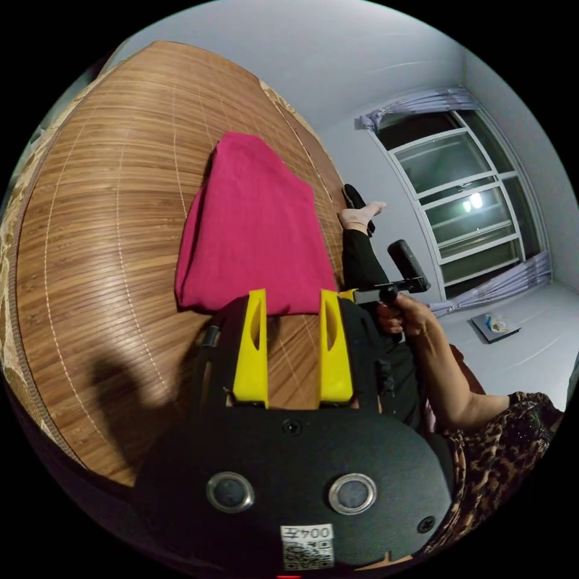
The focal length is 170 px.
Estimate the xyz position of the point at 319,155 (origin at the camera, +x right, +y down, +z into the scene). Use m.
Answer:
(0.188, -0.924, 0.890)

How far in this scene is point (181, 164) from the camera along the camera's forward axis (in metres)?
0.15

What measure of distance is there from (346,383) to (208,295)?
0.13m

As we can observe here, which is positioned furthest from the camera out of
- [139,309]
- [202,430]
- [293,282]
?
[293,282]

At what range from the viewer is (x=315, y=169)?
0.65 metres

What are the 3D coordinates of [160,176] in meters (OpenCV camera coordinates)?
(-0.151, -0.136, 0.130)

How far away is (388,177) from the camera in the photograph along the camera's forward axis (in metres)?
1.69

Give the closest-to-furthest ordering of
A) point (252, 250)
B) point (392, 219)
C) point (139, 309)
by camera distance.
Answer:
point (139, 309) < point (252, 250) < point (392, 219)

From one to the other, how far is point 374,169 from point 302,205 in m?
2.29

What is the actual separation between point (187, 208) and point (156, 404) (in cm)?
19.8

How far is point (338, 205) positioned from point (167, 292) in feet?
2.73

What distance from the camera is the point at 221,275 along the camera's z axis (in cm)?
16.1

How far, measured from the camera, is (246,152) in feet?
0.74

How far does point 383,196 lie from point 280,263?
7.613 ft

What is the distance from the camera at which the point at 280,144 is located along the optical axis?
42.8cm

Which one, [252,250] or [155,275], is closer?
[155,275]

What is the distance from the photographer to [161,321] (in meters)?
0.12

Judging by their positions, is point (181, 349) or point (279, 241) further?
point (279, 241)

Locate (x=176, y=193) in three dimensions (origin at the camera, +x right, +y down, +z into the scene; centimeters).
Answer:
(-13.2, -11.7, 14.7)

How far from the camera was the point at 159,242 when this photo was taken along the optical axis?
0.13 meters

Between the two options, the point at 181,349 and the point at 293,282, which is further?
the point at 293,282

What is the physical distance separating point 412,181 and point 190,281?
2742 millimetres

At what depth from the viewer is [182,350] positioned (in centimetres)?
12.5
